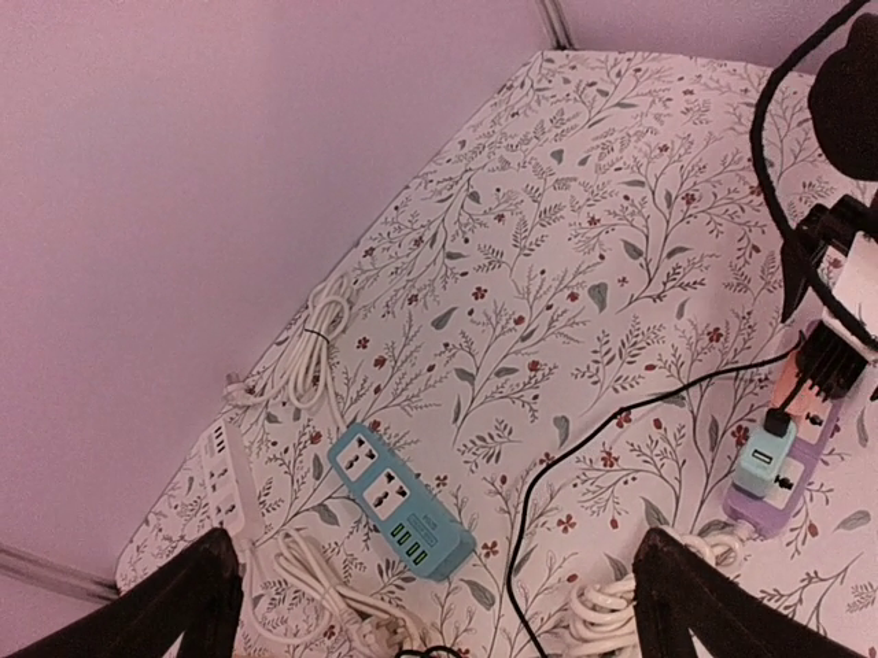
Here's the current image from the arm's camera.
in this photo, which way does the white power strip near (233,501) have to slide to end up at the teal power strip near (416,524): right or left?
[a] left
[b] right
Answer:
b
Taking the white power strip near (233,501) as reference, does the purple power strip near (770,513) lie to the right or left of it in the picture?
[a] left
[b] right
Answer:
b
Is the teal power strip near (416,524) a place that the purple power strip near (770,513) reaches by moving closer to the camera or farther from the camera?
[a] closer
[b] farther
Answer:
b
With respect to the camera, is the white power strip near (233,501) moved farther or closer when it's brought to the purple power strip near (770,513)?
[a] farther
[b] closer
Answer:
b
